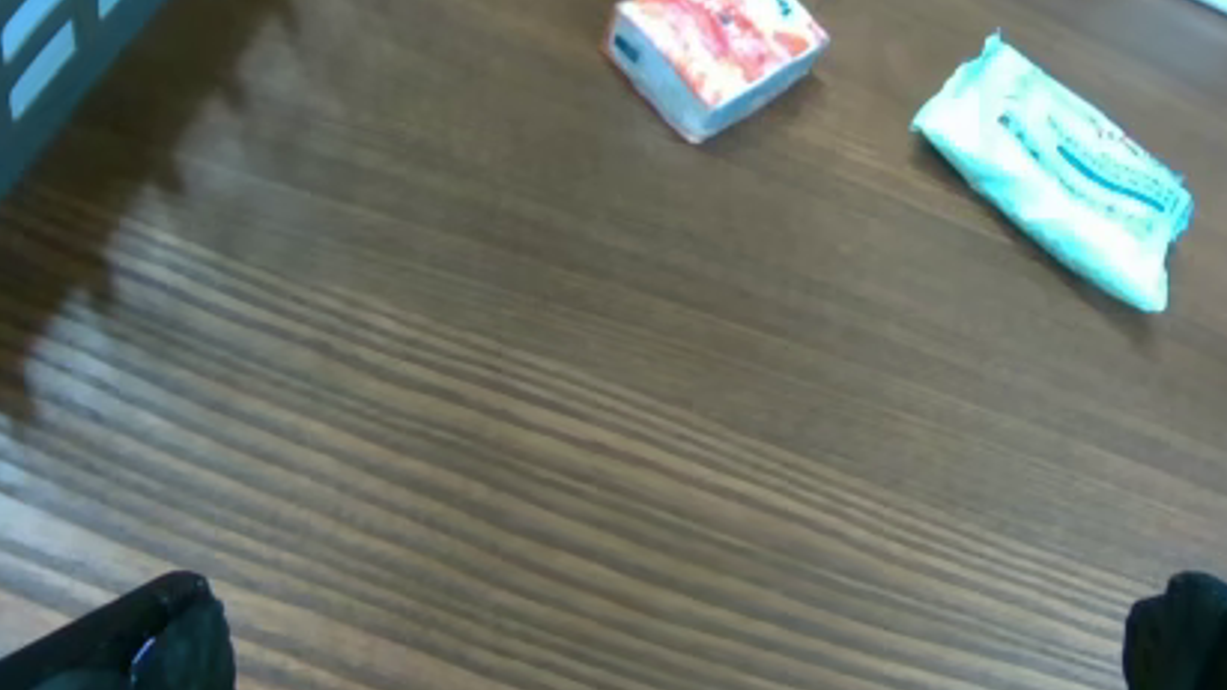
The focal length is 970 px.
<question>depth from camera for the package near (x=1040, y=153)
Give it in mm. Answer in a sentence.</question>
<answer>The package near (x=1040, y=153) is at a depth of 386 mm.</answer>
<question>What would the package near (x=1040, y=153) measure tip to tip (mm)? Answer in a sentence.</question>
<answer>Physically, the package near (x=1040, y=153) is about 110 mm in length.</answer>
